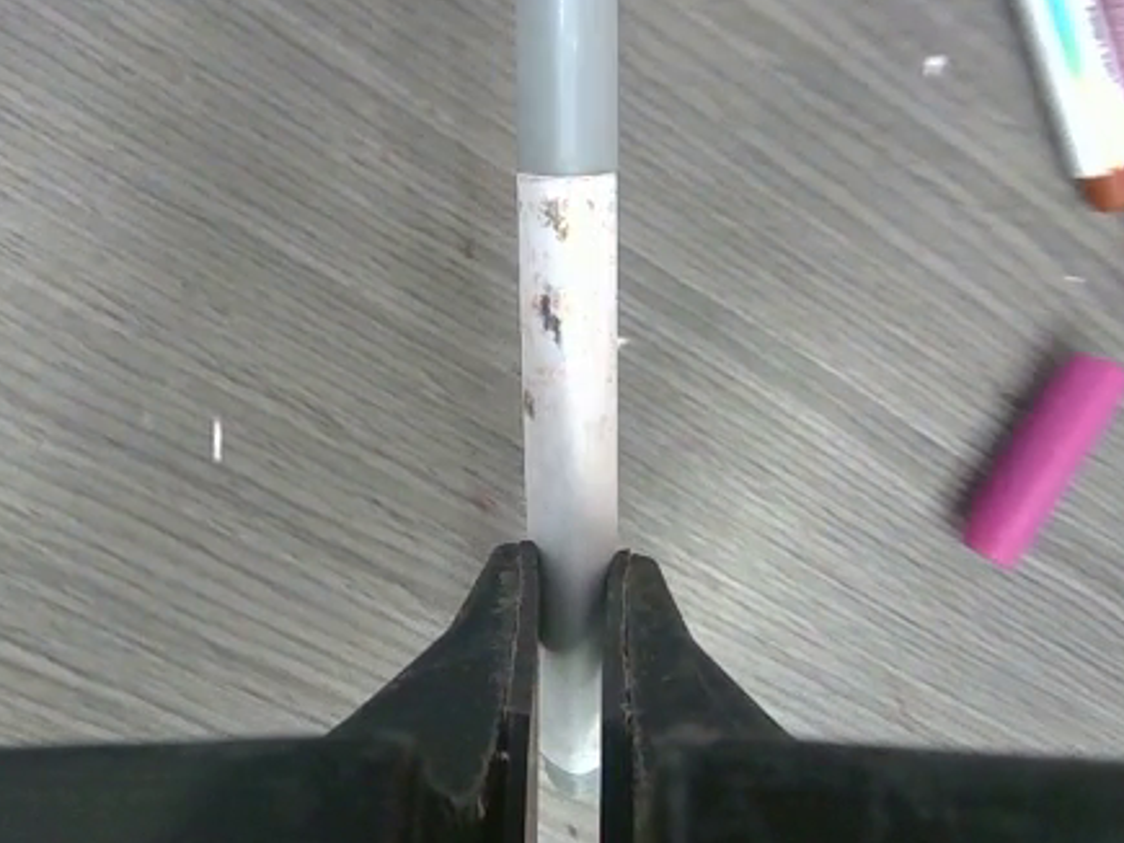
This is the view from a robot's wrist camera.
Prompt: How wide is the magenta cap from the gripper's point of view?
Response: 0.012 m

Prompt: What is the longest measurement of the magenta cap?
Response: 0.041 m

